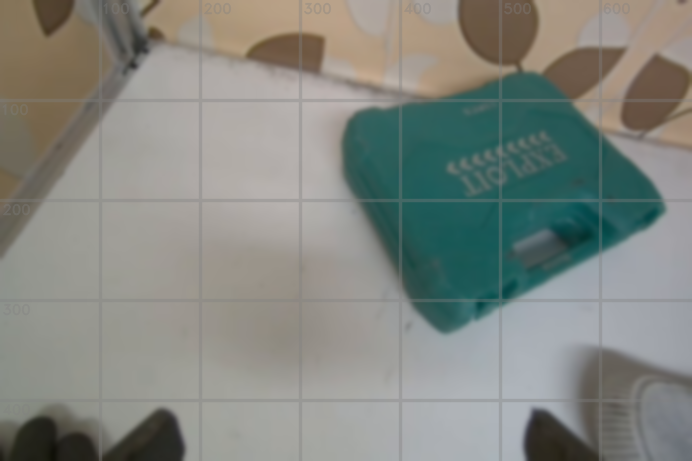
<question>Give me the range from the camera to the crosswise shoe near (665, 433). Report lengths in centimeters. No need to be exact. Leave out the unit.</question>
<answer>22</answer>
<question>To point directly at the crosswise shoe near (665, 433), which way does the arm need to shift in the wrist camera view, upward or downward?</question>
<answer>down</answer>
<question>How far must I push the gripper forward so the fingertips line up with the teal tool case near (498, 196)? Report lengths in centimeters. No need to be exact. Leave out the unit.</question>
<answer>20</answer>
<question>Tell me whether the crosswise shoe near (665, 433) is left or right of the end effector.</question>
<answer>right</answer>
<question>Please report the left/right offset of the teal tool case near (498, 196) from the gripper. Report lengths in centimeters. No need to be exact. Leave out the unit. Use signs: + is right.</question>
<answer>+12</answer>
